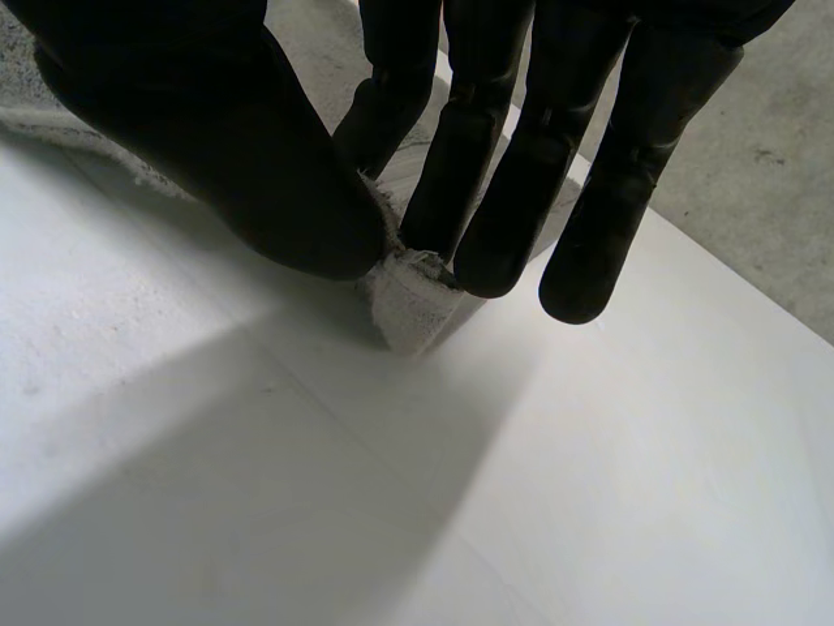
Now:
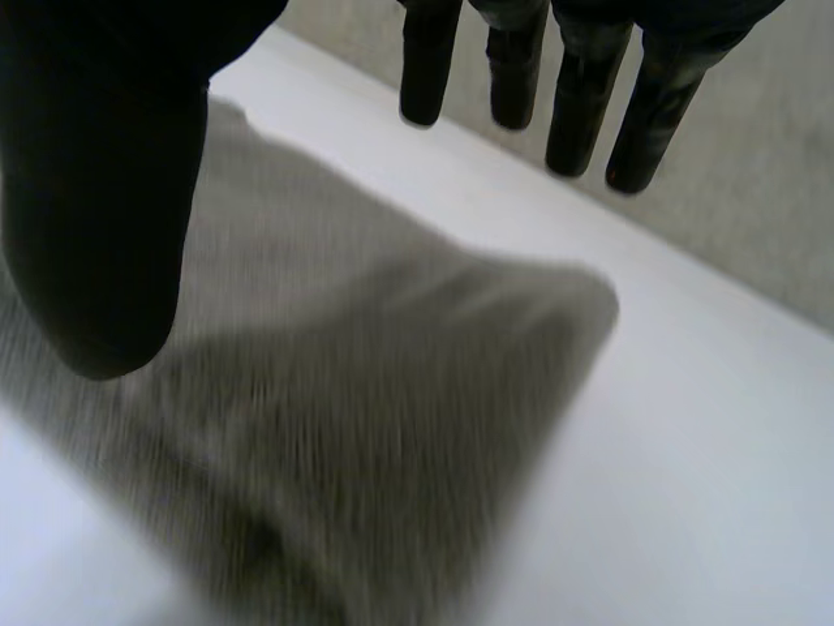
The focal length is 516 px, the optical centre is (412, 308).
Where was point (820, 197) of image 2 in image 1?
[729, 120]
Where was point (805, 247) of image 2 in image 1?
[710, 170]
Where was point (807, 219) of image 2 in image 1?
[714, 142]
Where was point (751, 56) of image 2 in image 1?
out of view
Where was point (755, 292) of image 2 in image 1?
[659, 213]
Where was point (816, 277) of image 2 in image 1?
[715, 201]
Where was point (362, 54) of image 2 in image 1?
out of view
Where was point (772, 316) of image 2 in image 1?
[669, 235]
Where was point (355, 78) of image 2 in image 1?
out of view
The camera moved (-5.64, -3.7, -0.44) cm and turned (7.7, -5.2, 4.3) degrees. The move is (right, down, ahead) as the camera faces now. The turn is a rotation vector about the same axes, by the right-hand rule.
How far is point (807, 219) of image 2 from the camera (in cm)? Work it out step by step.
In image 1: (714, 142)
Lens distortion: small
With the camera's turn undone = (714, 142) rotated by (-7.7, 5.2, -4.3) degrees = (756, 184)
Disparity in x = 756 - 807 = -51 px
Pixels from centre = 756 - 412 = 344 px
Depth = (focal length * move right - pixels from centre * move ahead) / disparity = (516 * (-5.64) - 344 * (-0.44)) / (-51) = (-2910.24 - (-151.36)) / (-51) = -2758.88 / (-51) = 54.1 cm
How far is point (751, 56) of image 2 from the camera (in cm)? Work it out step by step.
In image 1: out of view, so can't triangulate
Depth ~ 52.2 cm
